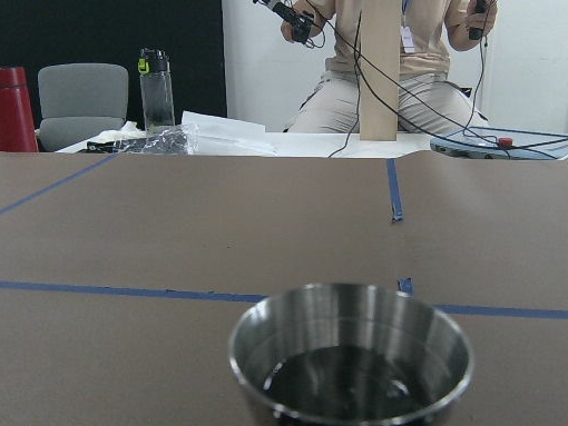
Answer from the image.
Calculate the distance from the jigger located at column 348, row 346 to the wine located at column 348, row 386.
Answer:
0.9 cm
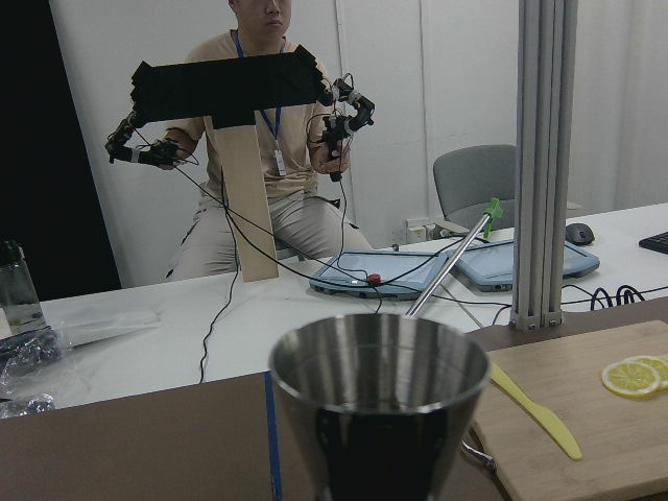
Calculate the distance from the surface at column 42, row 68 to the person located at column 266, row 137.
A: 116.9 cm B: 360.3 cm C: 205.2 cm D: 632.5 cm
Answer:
A
